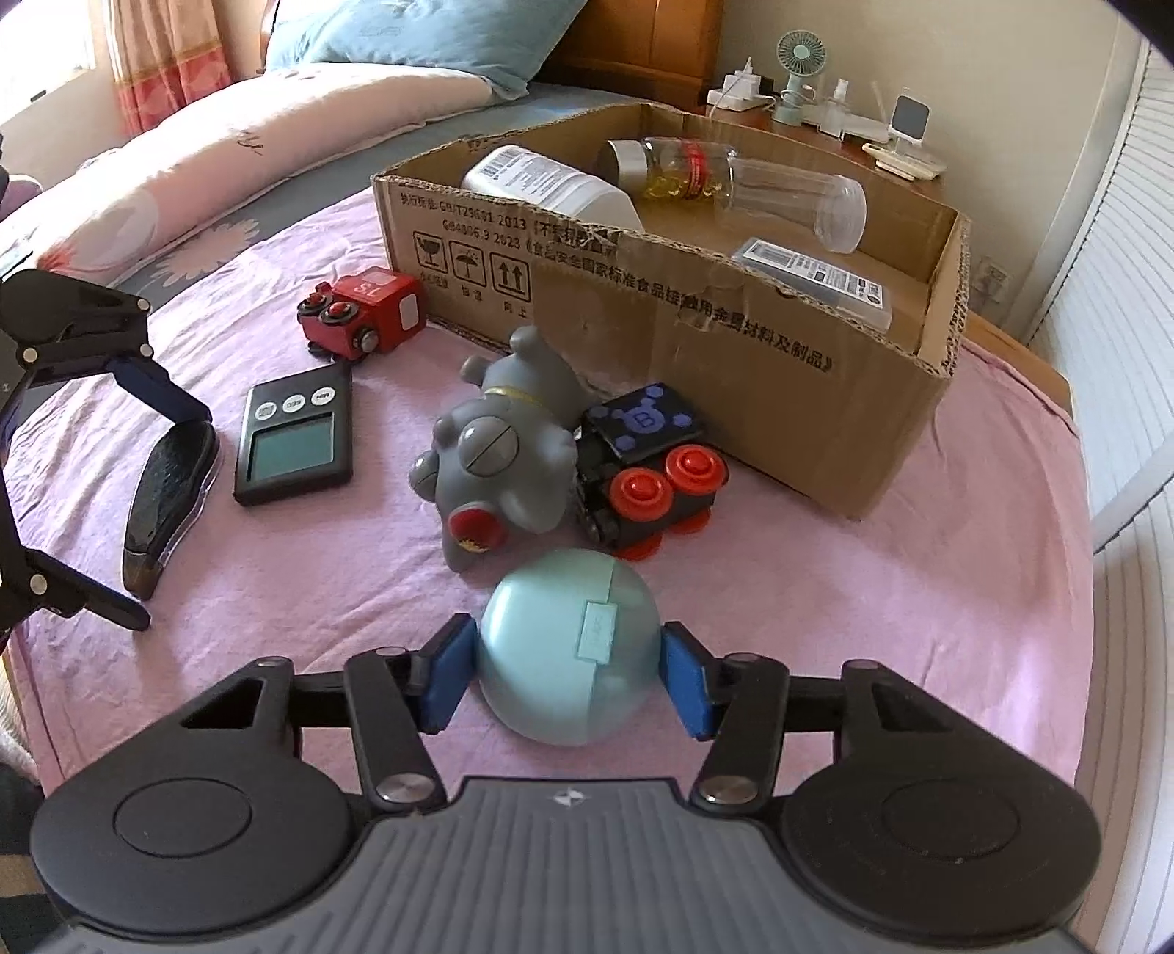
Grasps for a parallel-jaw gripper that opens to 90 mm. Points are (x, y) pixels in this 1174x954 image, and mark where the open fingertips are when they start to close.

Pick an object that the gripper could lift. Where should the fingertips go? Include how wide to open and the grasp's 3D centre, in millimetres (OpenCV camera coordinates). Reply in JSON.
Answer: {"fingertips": [[411, 454], [595, 556]], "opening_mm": 72, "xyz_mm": [-23, -1, 170]}

